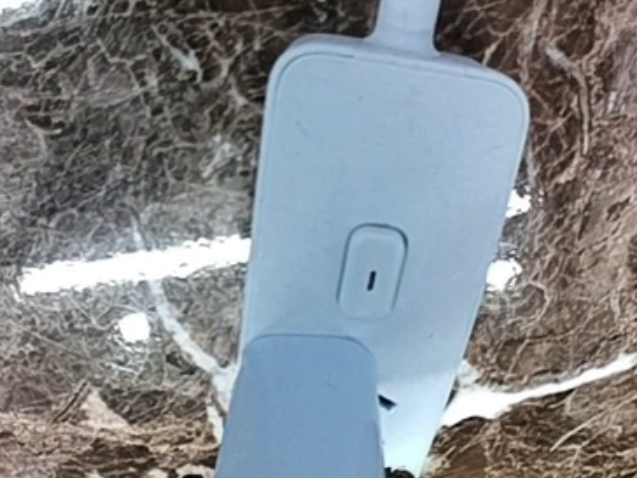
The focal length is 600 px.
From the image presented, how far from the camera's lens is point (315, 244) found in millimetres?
104

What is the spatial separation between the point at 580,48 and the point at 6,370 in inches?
6.63

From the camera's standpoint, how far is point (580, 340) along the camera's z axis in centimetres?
14.7

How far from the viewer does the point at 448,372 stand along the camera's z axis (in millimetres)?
116

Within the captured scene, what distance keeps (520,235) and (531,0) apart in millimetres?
53

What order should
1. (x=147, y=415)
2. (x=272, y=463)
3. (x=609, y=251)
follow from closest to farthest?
(x=272, y=463) < (x=609, y=251) < (x=147, y=415)

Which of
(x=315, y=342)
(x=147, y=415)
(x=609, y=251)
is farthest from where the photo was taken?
(x=147, y=415)

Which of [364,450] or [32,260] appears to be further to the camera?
[32,260]

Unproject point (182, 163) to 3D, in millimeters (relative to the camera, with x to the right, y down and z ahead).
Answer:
(-29, -16, 126)

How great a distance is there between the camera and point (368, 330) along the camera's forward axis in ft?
0.365

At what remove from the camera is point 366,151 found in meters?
0.096

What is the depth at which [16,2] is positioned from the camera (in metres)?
0.109

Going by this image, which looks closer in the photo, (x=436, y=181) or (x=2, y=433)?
(x=436, y=181)

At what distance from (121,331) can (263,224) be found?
0.210 feet

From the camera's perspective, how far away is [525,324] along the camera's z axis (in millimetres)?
144

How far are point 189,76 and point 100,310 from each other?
6.4cm

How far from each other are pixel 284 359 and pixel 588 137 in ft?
0.266

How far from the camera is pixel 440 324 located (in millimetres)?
111

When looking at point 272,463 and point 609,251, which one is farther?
point 609,251

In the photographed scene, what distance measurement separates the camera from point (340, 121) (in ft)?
0.309

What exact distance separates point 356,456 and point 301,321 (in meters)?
0.031

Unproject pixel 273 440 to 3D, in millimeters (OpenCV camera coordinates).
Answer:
(-7, 30, 87)

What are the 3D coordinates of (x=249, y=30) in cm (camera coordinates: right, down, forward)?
(-1.4, -4.1, 11.3)
